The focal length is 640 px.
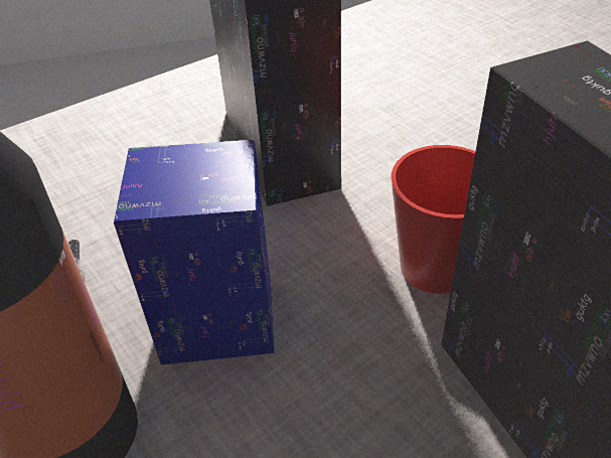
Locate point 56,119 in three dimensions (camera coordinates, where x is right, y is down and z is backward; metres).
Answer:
(-0.238, -0.106, -0.641)

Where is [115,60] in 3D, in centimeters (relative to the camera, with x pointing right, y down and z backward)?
(-75.7, -67.3, -264.3)

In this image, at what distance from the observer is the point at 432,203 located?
1.553ft

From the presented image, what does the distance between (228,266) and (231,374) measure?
0.089 metres

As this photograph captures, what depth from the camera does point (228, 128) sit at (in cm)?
62.1

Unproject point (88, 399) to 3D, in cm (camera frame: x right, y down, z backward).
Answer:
(-10.8, 8.5, -33.2)

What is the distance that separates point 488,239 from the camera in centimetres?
32.9

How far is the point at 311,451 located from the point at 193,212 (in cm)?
15.6

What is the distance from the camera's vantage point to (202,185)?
35.8 centimetres

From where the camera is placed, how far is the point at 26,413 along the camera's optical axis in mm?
310

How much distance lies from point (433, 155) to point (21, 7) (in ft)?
8.171

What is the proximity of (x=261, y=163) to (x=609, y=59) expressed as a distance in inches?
11.29

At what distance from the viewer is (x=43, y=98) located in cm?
245.2

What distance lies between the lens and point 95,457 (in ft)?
1.173

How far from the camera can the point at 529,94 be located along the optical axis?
0.264 m

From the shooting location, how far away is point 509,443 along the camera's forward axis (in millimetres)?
372
